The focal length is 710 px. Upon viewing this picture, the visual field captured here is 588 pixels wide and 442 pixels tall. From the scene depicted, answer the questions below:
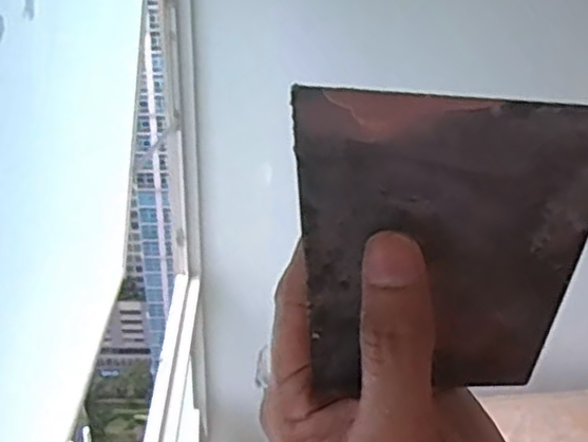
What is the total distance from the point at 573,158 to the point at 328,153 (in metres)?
0.081

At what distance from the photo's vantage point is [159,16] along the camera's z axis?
1622 mm

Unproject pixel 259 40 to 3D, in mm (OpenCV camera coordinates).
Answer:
(-83, -429, 1700)

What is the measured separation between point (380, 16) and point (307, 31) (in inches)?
7.90

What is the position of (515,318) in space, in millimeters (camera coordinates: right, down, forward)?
(76, 33, 246)

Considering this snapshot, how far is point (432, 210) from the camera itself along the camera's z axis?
22.6cm

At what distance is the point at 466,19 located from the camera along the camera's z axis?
180.6 cm

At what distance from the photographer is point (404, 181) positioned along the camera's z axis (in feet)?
0.724

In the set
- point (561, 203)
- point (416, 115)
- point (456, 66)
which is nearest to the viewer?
point (416, 115)

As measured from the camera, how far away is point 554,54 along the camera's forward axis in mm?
1799

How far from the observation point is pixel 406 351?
21.3 centimetres

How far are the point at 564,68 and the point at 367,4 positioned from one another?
0.522 m

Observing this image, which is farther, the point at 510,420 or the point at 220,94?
the point at 510,420

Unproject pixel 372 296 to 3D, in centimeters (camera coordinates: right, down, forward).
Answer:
(2.4, 2.3, 22.1)

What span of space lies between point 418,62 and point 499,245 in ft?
5.573

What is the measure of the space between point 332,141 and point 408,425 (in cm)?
8.7

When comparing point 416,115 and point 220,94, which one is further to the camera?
point 220,94

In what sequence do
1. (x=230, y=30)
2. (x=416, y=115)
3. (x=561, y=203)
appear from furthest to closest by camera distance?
(x=230, y=30) > (x=561, y=203) > (x=416, y=115)

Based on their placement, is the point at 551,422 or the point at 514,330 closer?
the point at 514,330

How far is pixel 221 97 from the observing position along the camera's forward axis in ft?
5.743

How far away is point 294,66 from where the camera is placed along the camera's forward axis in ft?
5.737

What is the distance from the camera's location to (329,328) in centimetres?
23.2

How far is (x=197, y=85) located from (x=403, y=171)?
1.553 meters
